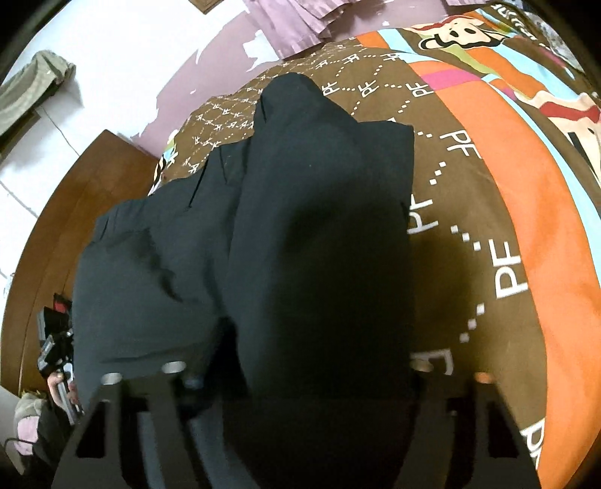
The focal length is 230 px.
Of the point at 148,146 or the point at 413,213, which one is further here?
the point at 148,146

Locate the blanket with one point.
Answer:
[507, 188]

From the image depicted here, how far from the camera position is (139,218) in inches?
8.12

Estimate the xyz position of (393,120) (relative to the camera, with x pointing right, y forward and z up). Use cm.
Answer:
(10.1, 18.9, 14.3)

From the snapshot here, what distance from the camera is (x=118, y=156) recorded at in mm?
992

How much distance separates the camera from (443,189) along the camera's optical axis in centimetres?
13.2

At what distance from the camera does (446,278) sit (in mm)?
113

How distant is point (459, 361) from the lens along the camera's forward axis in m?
0.09

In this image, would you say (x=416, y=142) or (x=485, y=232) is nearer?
(x=485, y=232)

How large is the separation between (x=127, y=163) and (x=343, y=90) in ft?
4.60

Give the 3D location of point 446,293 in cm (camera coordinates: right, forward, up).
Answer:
(8.6, 11.1, -1.9)

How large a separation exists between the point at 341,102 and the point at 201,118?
69.1cm

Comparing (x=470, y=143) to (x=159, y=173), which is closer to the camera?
(x=470, y=143)

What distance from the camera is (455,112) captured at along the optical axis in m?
0.15

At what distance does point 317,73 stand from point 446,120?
295 millimetres

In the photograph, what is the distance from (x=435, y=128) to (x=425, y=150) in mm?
35

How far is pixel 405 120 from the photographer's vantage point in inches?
7.08

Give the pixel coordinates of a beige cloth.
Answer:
(34, 83)

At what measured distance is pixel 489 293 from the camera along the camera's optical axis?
9.2cm
